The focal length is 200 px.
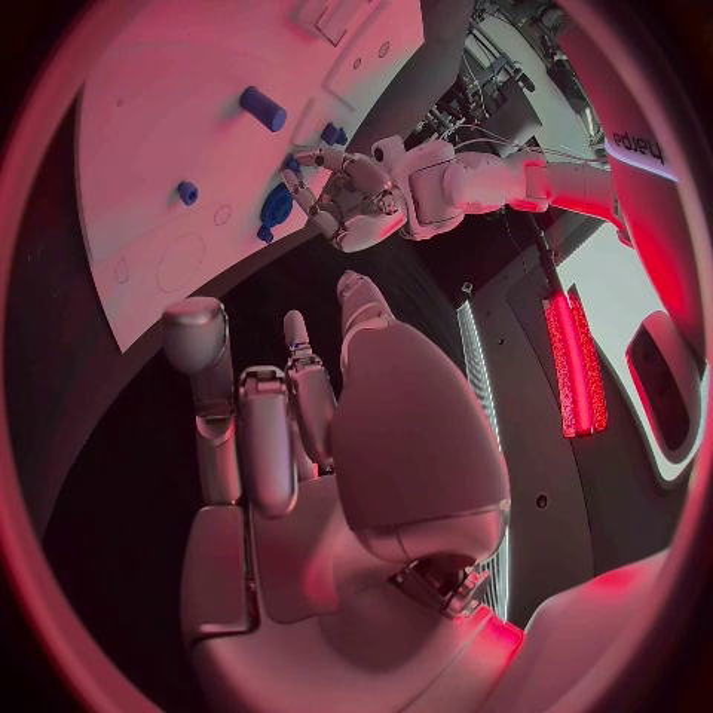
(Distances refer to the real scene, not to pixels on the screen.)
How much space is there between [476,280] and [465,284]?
19.1cm

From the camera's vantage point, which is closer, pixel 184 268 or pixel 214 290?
pixel 184 268

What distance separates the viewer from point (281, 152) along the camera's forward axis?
0.610 feet

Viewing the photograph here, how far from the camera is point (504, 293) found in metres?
2.35

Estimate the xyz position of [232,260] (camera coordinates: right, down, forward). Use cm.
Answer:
(-18.1, -11.6, 26.1)

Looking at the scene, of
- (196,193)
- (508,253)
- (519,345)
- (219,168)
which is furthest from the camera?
(508,253)

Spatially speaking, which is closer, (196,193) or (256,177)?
(196,193)

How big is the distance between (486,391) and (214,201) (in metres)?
2.55

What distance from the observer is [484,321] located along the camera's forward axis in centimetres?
250.5

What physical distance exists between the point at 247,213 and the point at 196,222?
8.1 cm

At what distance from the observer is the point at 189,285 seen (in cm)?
20.1

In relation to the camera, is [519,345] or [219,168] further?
[519,345]

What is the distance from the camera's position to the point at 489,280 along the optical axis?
108.57 inches

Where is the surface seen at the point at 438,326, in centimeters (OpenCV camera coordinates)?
(109.8, -29.8, 234.6)

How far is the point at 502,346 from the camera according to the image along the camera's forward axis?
2.04m

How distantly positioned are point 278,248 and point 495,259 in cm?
342.4

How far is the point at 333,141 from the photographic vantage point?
214 mm

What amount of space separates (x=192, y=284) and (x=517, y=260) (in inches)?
142.69

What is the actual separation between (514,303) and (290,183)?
2965 millimetres

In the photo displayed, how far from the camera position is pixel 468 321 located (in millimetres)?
2856

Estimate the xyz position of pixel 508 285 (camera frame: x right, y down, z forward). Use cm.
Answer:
(230.6, -81.9, 231.6)

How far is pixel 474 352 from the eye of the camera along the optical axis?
245.5 cm

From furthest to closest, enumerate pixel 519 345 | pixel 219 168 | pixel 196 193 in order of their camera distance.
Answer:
pixel 519 345 → pixel 219 168 → pixel 196 193
